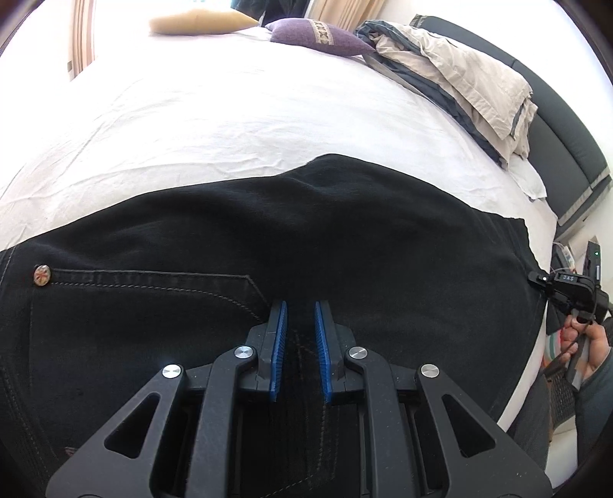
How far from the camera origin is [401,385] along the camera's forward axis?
6.7 centimetres

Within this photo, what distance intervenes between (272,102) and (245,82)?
0.281ft

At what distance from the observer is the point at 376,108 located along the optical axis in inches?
16.53

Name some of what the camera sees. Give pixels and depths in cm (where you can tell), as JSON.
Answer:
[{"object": "pants", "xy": [345, 238]}, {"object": "copper rivet", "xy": [42, 275]}, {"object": "bed", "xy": [249, 115], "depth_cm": 26.4}]

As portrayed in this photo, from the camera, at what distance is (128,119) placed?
20.6cm

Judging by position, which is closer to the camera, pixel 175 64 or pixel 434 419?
pixel 434 419

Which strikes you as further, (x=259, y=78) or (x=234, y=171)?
(x=259, y=78)

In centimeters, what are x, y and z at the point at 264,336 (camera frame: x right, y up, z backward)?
(-1.6, -3.7, -9.5)

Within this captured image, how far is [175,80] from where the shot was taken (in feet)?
0.935

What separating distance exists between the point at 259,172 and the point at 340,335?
0.169m

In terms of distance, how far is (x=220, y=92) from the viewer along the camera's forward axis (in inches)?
11.12

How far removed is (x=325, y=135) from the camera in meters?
0.284

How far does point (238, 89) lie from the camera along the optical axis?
300 mm

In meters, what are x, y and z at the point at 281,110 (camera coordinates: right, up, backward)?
(-0.029, 0.190, -0.291)

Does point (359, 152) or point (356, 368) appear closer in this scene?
point (356, 368)

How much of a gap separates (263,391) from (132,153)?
240 millimetres

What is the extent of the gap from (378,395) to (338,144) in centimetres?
28.5

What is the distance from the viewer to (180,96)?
0.256m
